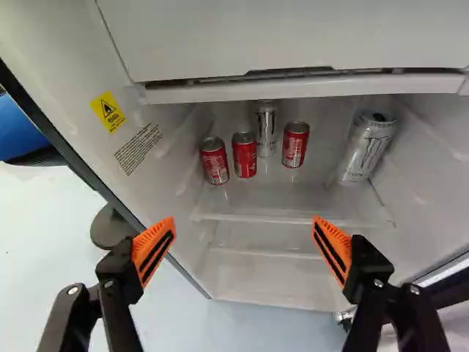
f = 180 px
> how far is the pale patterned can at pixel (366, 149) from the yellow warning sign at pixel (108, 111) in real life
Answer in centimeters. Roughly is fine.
39 cm
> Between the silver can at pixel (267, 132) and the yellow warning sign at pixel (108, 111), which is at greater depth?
The silver can
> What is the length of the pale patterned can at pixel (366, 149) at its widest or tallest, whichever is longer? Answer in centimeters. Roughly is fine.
15 cm
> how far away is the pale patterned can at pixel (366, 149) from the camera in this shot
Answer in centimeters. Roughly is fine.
32 cm
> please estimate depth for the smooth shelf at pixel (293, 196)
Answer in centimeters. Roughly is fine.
59 cm
